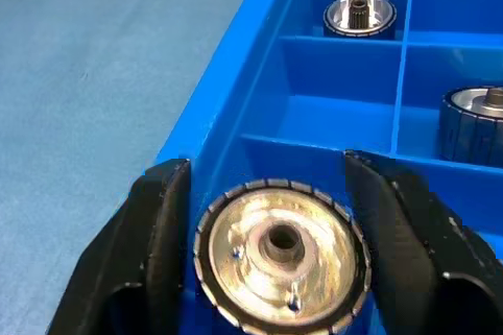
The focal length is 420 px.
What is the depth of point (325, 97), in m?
0.203
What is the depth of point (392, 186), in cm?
8.1
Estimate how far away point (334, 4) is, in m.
0.205
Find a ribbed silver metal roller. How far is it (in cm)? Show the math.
Position in the image: (281, 272)
Opposite edges: (253, 334), (311, 188)
Apparent size = √((311 - 253)² + (334 - 188)²) = 157 px
True size ≈ 3.7 cm
Distance = focal length · true size / apparent size = 420 · 3.7 / 157 = 9.9 cm
